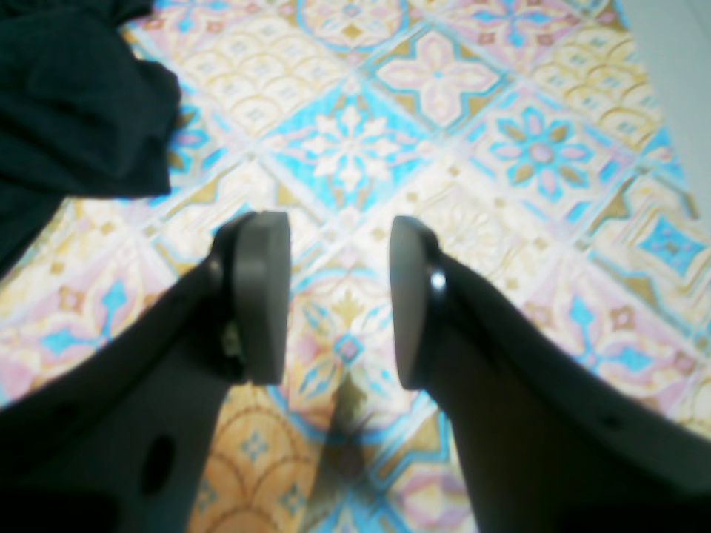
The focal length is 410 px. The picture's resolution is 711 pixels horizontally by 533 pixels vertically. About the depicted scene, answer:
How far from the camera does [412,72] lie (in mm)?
283

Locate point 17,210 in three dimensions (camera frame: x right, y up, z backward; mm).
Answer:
(-185, 31, -210)

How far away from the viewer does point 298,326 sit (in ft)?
0.671

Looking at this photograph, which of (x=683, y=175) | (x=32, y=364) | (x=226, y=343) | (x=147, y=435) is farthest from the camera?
(x=683, y=175)

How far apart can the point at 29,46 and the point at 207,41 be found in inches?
4.21

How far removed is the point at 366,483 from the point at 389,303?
0.085 metres

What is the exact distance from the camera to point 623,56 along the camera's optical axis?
30.8 cm

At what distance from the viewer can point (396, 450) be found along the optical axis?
184mm

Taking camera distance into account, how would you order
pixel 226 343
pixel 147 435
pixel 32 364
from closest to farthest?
pixel 147 435, pixel 226 343, pixel 32 364

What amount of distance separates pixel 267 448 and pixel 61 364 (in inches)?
4.27

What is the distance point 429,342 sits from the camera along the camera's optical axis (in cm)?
9.1

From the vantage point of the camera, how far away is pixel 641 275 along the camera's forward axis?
9.21 inches

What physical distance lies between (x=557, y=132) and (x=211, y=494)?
0.286m

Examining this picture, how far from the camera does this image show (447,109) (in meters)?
0.272

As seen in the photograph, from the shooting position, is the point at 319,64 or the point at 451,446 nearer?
the point at 451,446

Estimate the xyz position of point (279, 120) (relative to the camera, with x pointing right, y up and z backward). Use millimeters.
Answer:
(-49, 94, -258)

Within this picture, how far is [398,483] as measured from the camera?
17.9 cm

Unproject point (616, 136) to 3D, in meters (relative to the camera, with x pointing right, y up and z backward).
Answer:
(0.171, 0.085, -0.275)

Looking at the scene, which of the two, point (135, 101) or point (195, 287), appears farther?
point (135, 101)

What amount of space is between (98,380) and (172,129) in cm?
22.9

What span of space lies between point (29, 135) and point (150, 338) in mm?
219

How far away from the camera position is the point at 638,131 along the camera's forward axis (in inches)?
10.98

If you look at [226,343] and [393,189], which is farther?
[393,189]
